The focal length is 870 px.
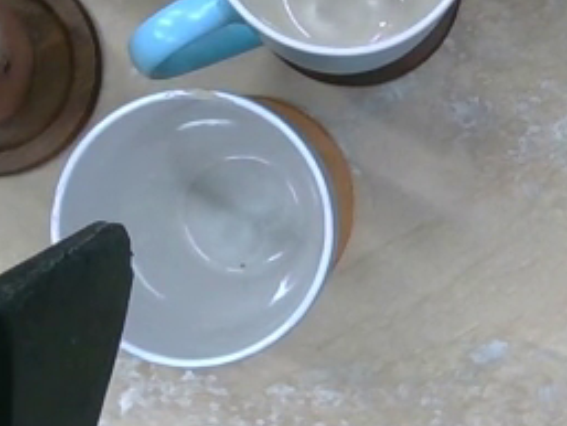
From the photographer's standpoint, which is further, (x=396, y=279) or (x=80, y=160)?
(x=396, y=279)

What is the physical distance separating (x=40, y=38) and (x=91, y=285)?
9.96 inches

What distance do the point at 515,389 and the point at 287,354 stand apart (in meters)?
0.096

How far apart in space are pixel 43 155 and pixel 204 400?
0.395ft

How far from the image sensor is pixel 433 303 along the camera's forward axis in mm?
362

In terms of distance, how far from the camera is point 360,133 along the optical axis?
362mm

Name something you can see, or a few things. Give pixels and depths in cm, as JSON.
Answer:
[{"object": "bare beige desk", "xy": [554, 332], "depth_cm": 35.8}]

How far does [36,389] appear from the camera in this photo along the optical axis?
0.117 meters

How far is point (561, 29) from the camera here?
1.159 ft

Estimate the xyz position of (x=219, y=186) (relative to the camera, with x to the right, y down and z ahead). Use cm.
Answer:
(-2.5, -1.1, 35.7)

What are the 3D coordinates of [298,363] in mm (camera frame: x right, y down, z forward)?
(7, 62, 368)

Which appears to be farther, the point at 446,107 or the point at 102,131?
the point at 446,107

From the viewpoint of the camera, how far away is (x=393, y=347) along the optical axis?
0.364m

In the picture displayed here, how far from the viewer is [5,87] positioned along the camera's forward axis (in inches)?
12.68

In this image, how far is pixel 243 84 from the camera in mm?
366

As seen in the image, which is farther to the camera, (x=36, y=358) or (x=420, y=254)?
(x=420, y=254)

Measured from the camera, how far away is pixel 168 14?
0.858ft

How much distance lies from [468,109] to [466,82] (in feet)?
0.037
